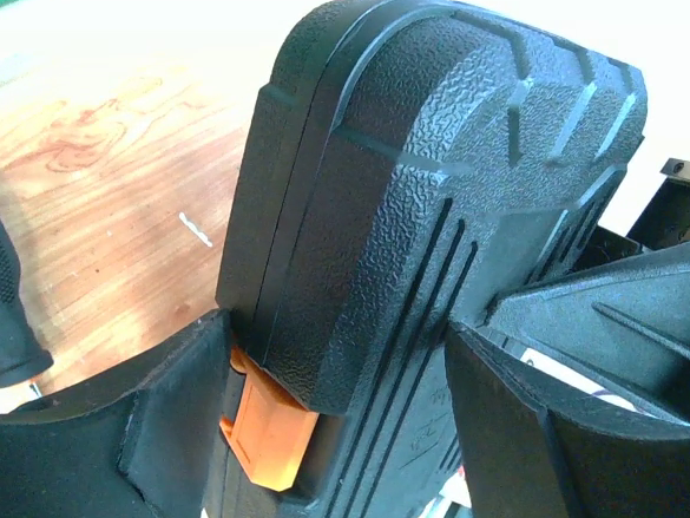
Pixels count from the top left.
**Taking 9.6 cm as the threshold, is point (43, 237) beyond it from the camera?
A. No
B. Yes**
B. Yes

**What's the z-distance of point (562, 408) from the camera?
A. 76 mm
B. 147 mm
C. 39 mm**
A. 76 mm

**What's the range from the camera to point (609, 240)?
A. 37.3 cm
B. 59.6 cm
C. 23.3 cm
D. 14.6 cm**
C. 23.3 cm

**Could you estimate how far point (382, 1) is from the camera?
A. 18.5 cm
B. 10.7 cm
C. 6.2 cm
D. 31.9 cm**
B. 10.7 cm

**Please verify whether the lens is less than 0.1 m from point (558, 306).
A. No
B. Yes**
A. No

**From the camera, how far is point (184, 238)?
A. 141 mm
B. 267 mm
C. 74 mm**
B. 267 mm

